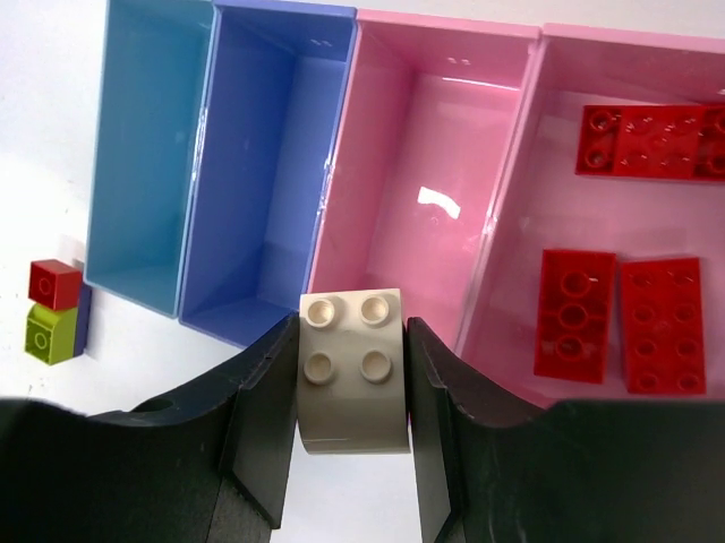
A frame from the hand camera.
Who's farther from the camera here, pixel (603, 80) or the darker blue bin at (261, 170)? Answer in a sentence. Answer: As for pixel (603, 80) and the darker blue bin at (261, 170), the farther away is the darker blue bin at (261, 170).
Find the depth of the light blue bin at (147, 170). Answer in a sentence. Answer: The z-distance from the camera to the light blue bin at (147, 170) is 28.4 cm.
The pale peach four-stud brick at (351, 385) — depth? Answer in a sentence. Answer: The pale peach four-stud brick at (351, 385) has a depth from the camera of 12.6 cm.
How much extra depth does the red brick at (53, 283) have over the narrower pink bin at (419, 136)? Answer in a sentence. Answer: From the camera, the red brick at (53, 283) is more distant than the narrower pink bin at (419, 136) by 9.0 cm.
Pixel (271, 154) from the narrower pink bin at (419, 136), distance? Answer in a sentence. Answer: The estimated distance from the narrower pink bin at (419, 136) to pixel (271, 154) is 9.4 cm.
